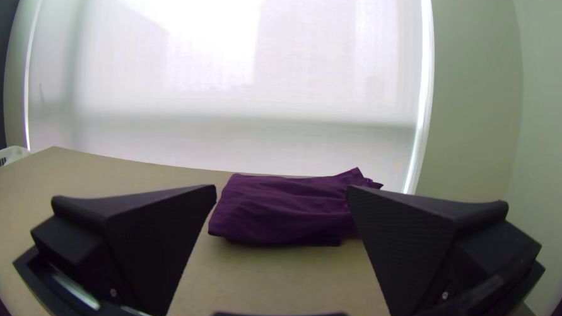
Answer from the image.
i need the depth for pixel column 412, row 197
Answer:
around 68 mm
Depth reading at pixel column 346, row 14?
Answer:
around 539 mm
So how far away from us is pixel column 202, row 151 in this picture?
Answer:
around 635 mm
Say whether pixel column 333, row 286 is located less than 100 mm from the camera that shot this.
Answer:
no
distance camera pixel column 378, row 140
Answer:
around 673 mm
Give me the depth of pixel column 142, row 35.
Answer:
around 509 mm
